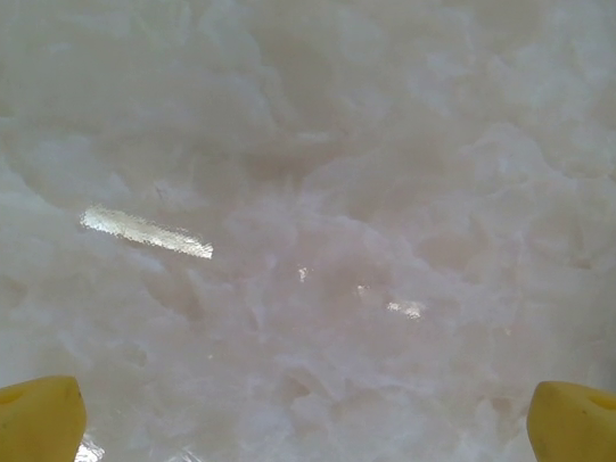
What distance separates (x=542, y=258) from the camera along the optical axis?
0.682 feet

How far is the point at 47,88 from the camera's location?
177mm

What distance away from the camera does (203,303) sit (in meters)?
0.187

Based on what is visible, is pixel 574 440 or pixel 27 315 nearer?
pixel 574 440

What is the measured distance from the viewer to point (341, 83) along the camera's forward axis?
194mm

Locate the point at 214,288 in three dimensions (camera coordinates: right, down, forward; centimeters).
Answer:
(-3.9, 2.4, 18.7)

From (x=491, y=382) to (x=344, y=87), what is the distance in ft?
0.490

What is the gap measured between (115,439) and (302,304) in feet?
0.314

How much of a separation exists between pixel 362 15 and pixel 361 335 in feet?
0.457

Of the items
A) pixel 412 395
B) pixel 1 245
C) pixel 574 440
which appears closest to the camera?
pixel 574 440

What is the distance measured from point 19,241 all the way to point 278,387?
0.121 m

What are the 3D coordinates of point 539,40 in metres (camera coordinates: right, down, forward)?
(0.106, -0.088, 0.207)

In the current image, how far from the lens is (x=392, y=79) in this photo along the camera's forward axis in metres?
0.197

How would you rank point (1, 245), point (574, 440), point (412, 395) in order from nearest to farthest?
1. point (574, 440)
2. point (1, 245)
3. point (412, 395)

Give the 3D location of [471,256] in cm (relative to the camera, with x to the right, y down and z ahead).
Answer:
(7.4, 1.2, 20.3)

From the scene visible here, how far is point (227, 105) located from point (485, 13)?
0.124m

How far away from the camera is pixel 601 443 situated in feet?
0.240

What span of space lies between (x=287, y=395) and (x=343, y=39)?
0.156 m

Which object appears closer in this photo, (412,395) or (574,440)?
(574,440)

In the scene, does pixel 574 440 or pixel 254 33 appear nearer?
pixel 574 440

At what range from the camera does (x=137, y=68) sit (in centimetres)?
18.2

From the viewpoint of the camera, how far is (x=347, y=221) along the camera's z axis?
0.640ft

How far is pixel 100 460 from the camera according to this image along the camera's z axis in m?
0.182
